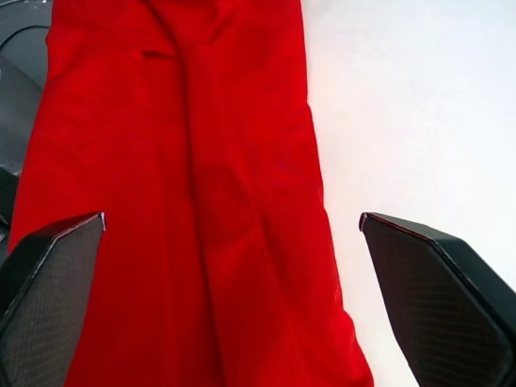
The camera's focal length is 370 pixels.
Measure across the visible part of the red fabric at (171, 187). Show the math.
Actual size ≈ 15.2 cm
Endpoints: (20, 187), (321, 187)
Size in pixels = 321 - 20 = 301 px
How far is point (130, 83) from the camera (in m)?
0.215
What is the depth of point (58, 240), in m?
0.075
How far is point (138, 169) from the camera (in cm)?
18.8
